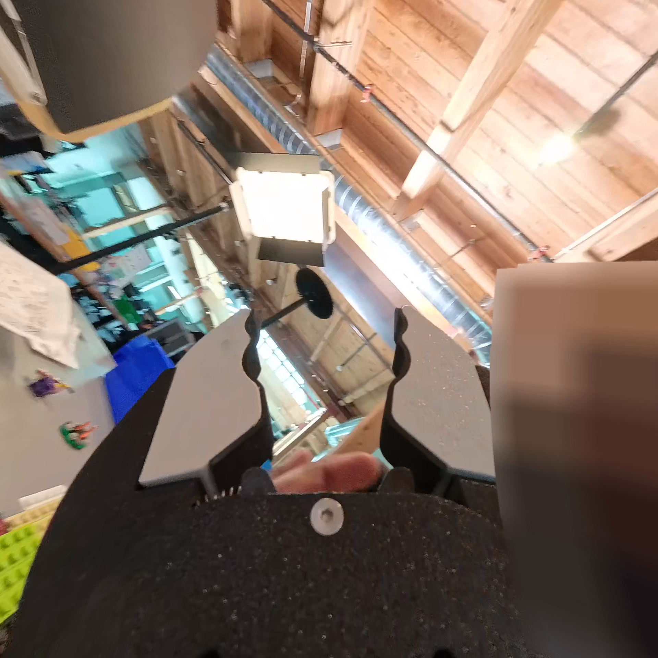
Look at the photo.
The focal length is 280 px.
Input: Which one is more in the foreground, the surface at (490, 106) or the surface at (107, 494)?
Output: surface at (107, 494)
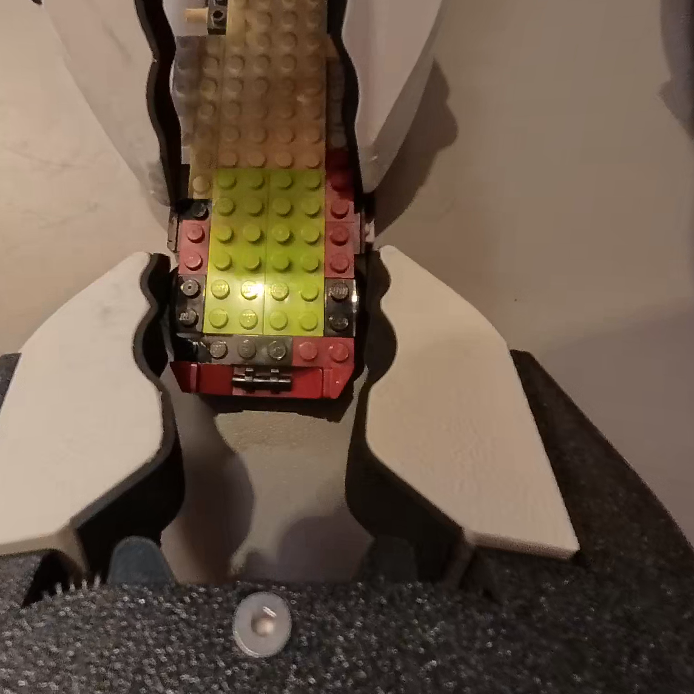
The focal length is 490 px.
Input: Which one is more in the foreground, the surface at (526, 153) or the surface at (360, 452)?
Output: surface at (360, 452)
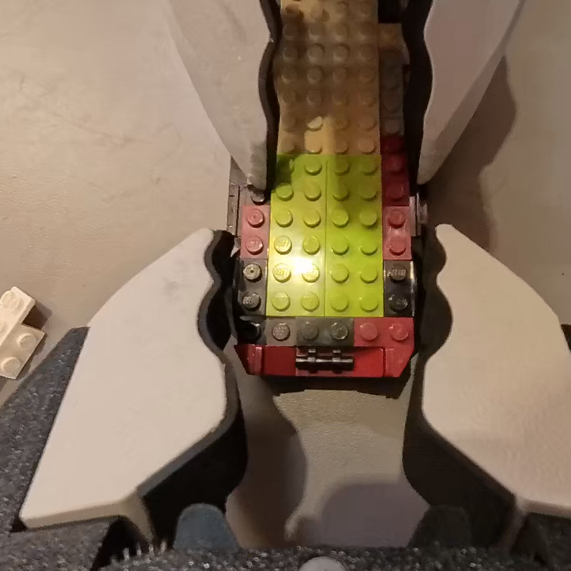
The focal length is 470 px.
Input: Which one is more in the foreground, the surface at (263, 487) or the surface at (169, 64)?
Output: surface at (263, 487)
